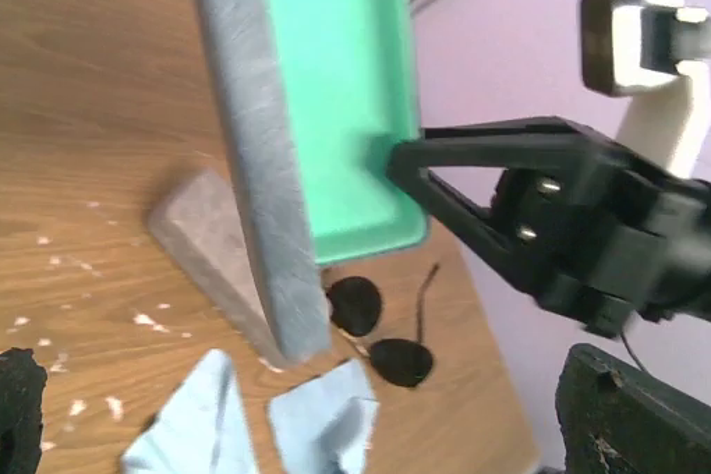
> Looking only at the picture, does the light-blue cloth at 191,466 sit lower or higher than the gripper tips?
The light-blue cloth at 191,466 is lower in the picture.
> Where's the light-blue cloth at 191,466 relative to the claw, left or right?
Left, that's it.
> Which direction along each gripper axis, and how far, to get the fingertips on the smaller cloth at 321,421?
It's 0.019 m to the right, 0.291 m down and 0.247 m forward.
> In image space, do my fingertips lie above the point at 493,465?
Yes.
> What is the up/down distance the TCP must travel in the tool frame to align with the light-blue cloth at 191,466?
0.240 m down in the wrist view.
